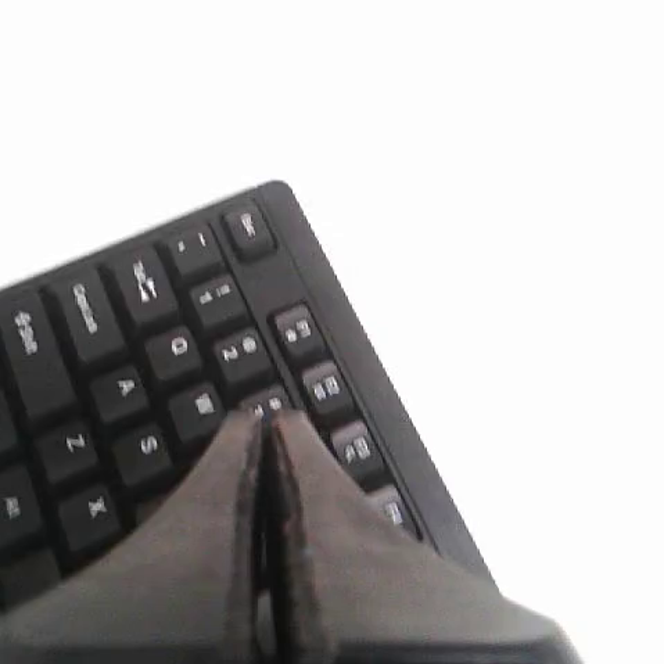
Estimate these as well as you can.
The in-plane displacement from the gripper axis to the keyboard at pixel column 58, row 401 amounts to 5.8 cm left and 2.3 cm down.
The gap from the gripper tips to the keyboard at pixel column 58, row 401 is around 10.0 cm.
